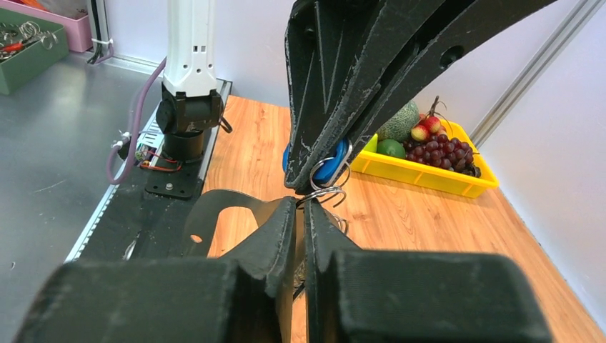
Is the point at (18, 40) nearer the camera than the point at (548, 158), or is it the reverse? the point at (18, 40)
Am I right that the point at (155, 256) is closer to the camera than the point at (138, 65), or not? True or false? true
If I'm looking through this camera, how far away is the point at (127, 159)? about 19.5 inches
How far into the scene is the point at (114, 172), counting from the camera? about 18.9 inches
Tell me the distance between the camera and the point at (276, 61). about 29.8 inches
